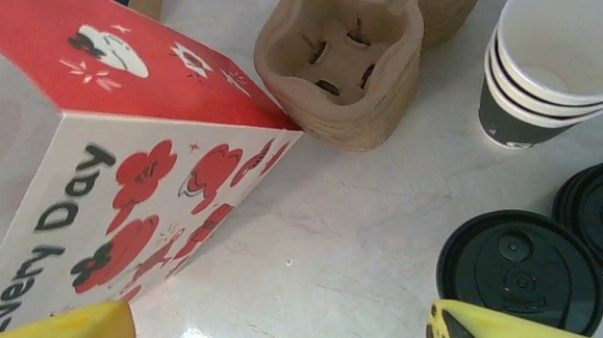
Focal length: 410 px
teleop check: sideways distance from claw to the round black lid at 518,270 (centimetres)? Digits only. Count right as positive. +14.0
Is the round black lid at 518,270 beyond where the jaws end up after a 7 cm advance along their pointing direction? Yes.
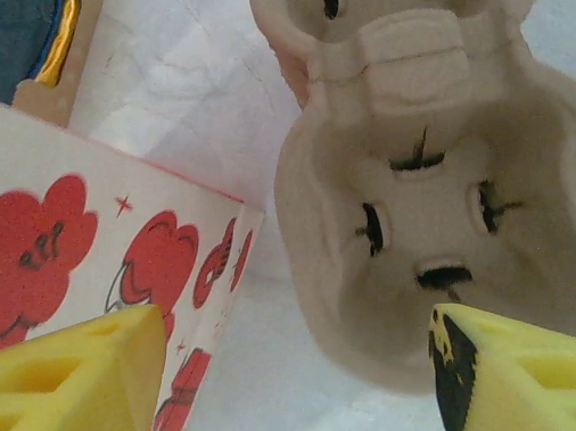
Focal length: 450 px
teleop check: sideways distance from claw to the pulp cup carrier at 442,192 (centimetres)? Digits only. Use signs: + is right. +6.0
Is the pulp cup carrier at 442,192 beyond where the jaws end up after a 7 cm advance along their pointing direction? Yes.
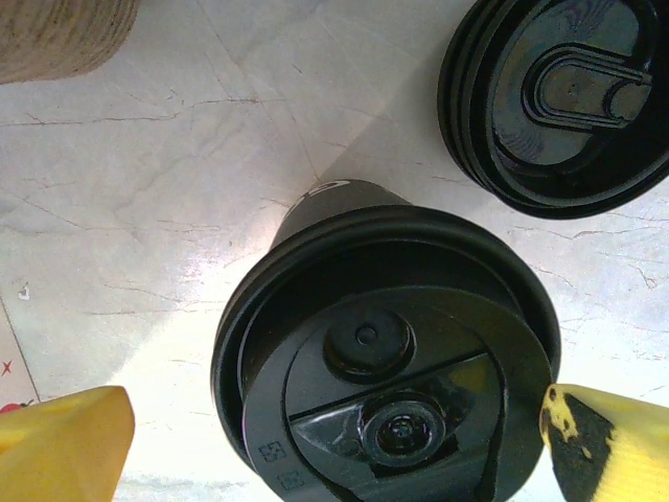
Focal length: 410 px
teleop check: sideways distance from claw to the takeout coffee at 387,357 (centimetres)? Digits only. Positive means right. +1.2
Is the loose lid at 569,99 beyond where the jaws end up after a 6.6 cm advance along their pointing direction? Yes.
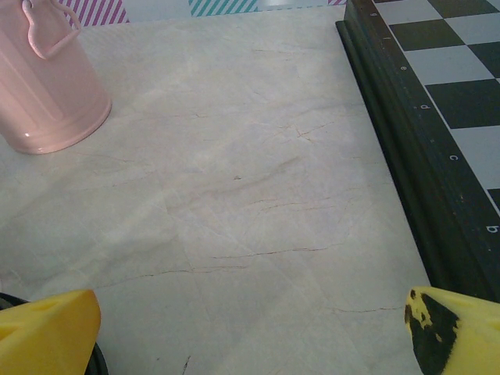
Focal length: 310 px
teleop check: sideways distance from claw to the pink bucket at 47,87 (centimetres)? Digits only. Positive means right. -14.2
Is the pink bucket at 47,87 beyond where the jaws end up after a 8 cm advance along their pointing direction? Yes.
